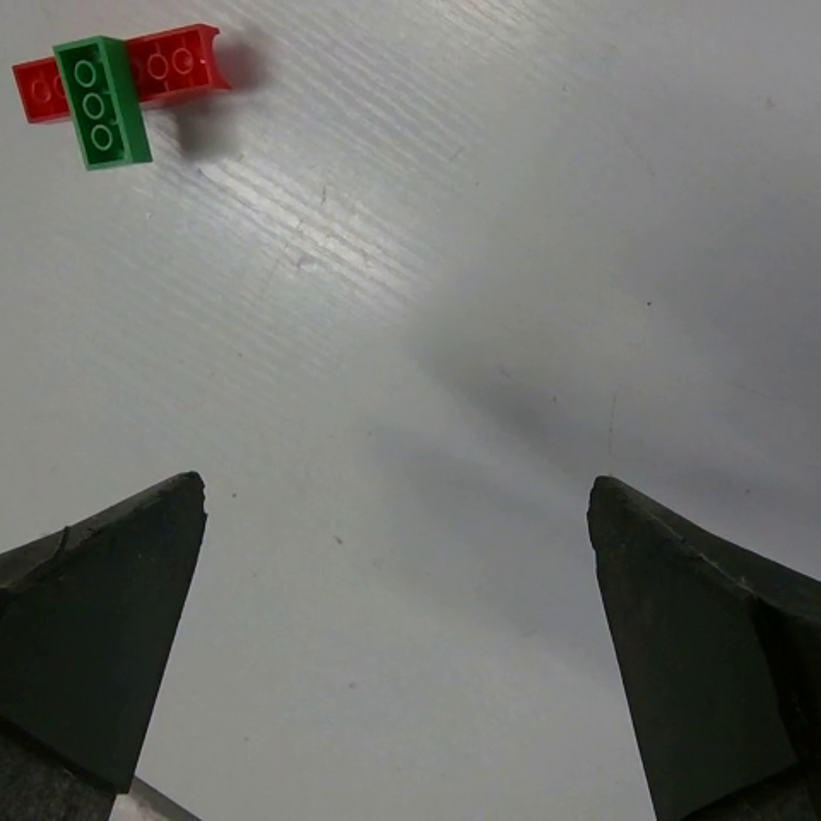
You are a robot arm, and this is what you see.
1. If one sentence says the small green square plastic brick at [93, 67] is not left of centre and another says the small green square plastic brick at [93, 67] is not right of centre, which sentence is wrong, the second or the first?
the first
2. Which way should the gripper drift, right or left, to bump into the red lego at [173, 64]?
left
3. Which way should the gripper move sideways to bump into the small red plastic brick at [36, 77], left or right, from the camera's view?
left
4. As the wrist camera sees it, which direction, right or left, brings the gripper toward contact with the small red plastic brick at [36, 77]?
left
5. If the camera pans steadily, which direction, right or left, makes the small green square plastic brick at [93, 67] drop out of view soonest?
right
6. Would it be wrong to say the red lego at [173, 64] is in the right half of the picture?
yes
